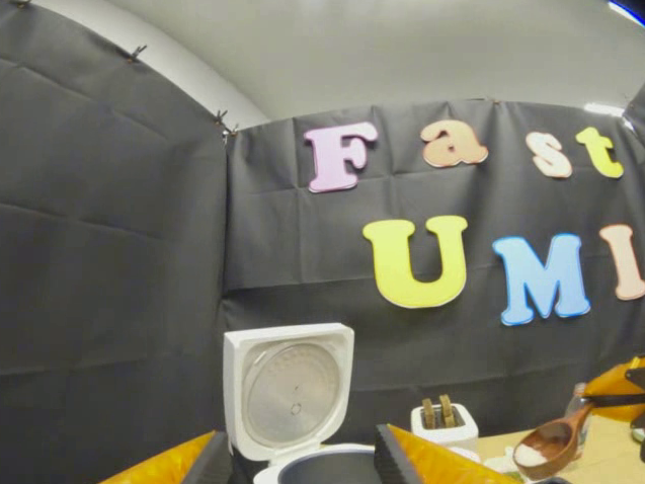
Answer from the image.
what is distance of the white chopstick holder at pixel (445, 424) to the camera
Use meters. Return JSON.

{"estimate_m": 0.557}

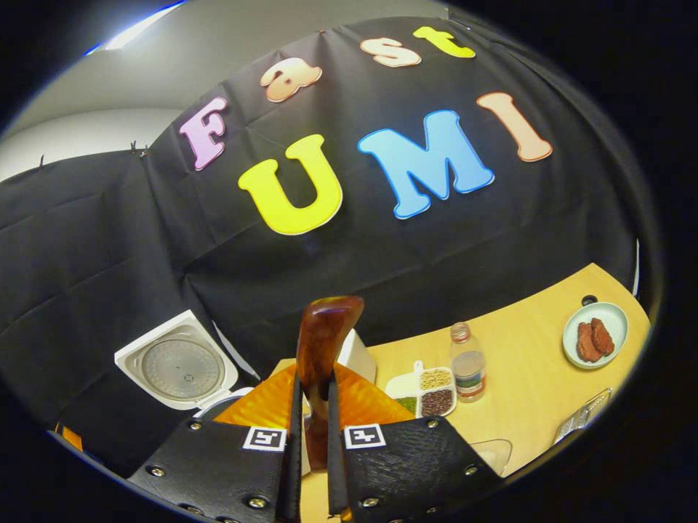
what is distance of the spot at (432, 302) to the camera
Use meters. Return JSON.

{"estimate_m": 0.730}

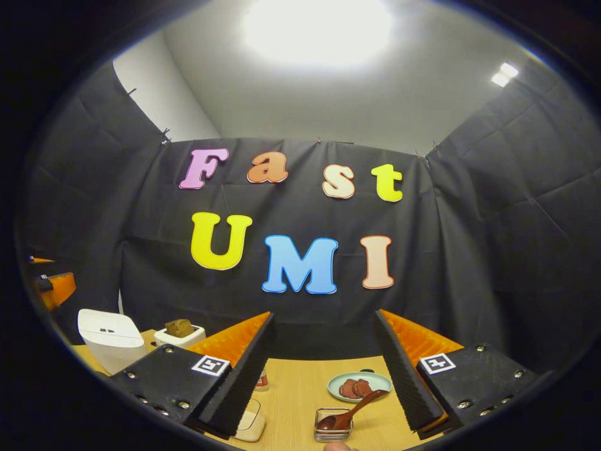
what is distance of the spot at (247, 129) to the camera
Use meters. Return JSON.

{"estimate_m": 2.667}

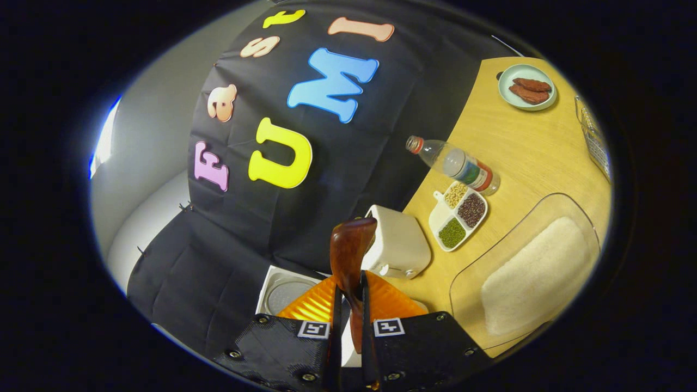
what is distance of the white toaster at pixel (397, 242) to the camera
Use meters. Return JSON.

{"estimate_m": 0.391}

